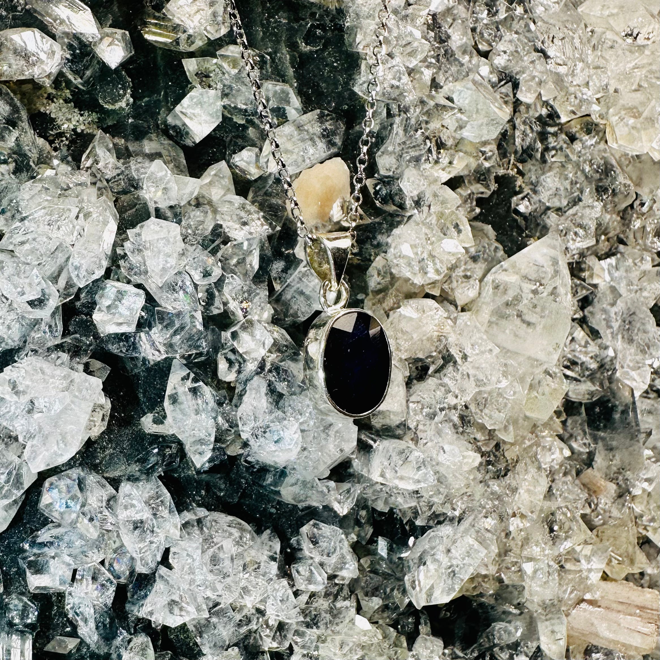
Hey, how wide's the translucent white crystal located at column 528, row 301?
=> 0.5 inches.
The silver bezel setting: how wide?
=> 0.4 inches.
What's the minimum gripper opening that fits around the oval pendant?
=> 0.4 inches.
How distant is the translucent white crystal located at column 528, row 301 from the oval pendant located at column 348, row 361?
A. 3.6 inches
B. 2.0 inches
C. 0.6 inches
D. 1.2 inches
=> D
